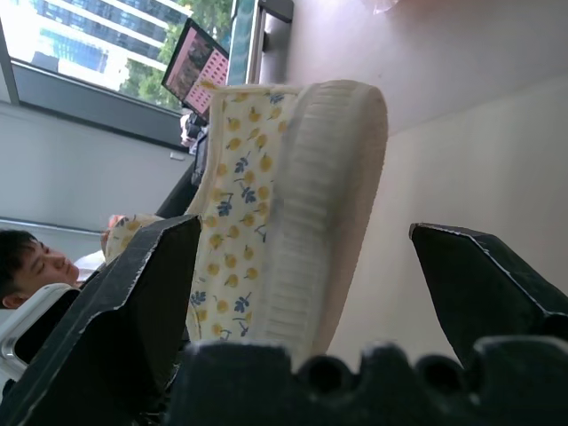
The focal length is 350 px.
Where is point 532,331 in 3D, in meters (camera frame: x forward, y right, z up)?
(0.060, 0.043, -0.021)

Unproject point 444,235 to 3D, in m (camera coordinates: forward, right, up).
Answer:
(0.087, 0.041, -0.006)

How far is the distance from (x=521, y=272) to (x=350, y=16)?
43.9 cm

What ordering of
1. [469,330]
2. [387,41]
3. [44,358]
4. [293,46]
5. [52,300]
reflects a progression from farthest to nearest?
[293,46] > [387,41] > [52,300] > [469,330] > [44,358]

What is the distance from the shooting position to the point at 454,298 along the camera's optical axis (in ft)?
0.268

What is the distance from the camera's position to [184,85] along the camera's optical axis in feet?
3.394

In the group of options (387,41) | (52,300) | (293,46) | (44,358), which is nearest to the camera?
(44,358)

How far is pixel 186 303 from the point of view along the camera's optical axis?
0.294ft

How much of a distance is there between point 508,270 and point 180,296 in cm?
7.0

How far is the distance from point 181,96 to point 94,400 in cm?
112.1

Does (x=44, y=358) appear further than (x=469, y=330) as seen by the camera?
No

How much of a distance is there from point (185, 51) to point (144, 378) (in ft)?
3.315

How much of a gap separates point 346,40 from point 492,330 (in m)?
0.421

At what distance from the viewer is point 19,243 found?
92.6 cm

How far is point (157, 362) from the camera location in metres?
0.067

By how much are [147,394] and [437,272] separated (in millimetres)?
73

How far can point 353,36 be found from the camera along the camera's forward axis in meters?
0.410

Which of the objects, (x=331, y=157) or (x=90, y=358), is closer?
(x=90, y=358)

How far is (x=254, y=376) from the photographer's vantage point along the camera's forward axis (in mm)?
47

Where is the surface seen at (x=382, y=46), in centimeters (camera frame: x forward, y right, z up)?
(36.5, 10.5, 17.3)

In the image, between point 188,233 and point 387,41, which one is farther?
point 387,41

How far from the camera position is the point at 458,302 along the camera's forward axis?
0.080 meters

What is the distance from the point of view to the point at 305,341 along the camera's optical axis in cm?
13.4
